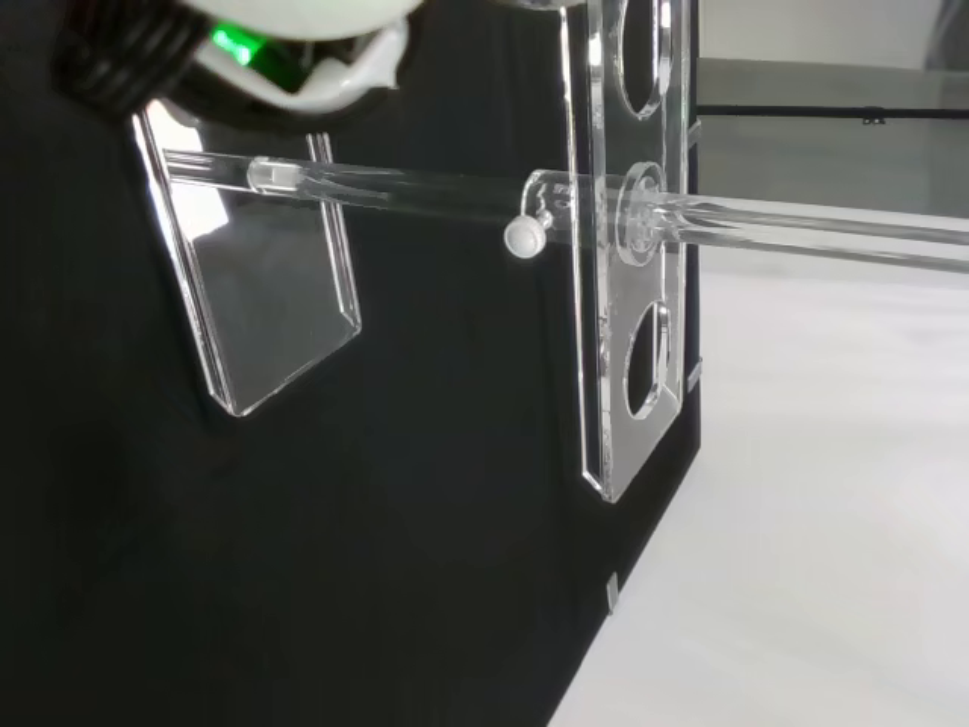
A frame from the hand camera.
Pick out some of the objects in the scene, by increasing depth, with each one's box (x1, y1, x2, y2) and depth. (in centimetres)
- clear glass tube: [167, 151, 969, 273], 30.2 cm
- clear acrylic rack: [135, 0, 969, 501], 40.6 cm

